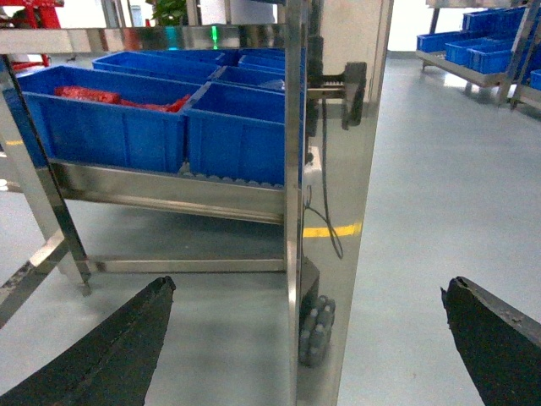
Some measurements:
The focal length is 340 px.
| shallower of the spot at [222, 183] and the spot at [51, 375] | the spot at [51, 375] |
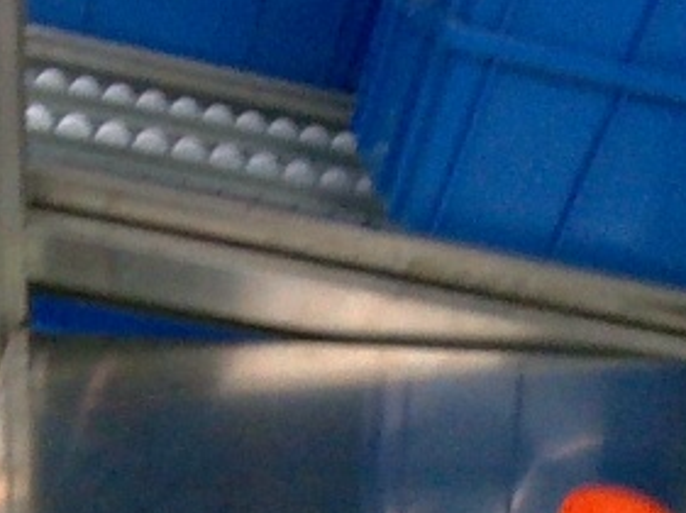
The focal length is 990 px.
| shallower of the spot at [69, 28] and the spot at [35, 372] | the spot at [35, 372] |
